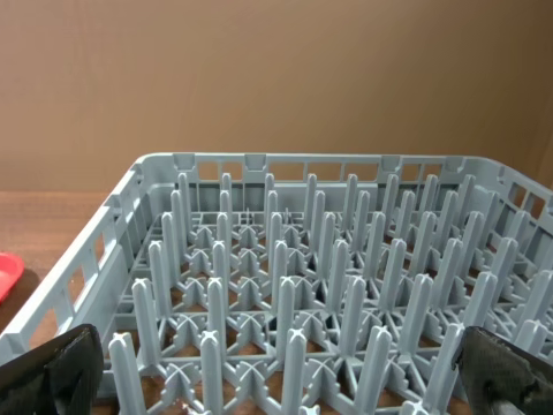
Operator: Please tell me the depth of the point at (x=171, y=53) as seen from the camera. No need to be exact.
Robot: approximately 21 in
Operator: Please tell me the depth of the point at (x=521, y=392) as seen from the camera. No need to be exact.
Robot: approximately 3 in
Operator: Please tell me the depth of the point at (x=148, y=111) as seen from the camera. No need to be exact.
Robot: approximately 22 in
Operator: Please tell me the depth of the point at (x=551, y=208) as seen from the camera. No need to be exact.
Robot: approximately 16 in
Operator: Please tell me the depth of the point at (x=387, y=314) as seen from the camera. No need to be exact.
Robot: approximately 14 in
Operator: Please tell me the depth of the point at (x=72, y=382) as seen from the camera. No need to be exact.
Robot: approximately 3 in
